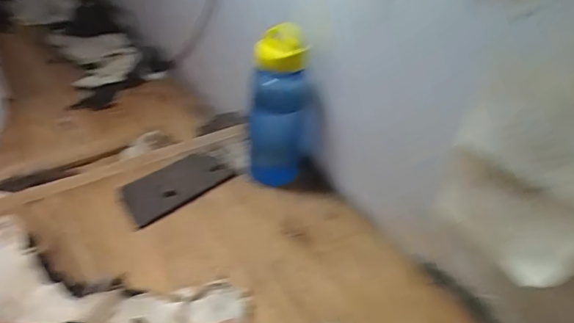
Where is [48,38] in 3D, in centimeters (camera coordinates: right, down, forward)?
(-63.5, -32.7, 108.6)

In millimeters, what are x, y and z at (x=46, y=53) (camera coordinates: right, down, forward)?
(-616, -276, 1048)

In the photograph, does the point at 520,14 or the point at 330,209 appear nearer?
the point at 520,14

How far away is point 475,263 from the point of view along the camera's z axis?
0.479 m

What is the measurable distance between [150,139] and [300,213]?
0.304 m

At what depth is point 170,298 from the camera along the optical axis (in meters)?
0.453

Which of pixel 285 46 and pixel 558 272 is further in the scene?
pixel 285 46

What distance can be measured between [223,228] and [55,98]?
0.585m

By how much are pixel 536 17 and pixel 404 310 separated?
1.100 feet

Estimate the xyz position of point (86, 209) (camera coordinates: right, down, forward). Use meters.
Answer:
(-0.267, 0.064, 0.546)

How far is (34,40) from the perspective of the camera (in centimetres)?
109.0

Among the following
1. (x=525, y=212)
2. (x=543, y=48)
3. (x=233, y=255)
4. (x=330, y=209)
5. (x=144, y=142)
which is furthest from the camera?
(x=144, y=142)

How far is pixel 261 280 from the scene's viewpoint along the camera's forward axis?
0.483 m

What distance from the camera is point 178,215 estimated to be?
0.562 metres

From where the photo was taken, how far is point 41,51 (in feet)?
3.478

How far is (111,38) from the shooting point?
3.340ft

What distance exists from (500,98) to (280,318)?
0.319 metres

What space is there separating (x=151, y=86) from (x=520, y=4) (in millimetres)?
800

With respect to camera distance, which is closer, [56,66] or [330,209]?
[330,209]

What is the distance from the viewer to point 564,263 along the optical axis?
14.19 inches

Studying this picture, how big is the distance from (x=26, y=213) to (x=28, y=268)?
120 millimetres

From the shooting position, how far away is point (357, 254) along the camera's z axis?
21.39 inches

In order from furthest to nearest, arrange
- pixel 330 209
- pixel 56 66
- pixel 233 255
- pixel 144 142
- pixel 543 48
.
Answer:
pixel 56 66, pixel 144 142, pixel 330 209, pixel 233 255, pixel 543 48
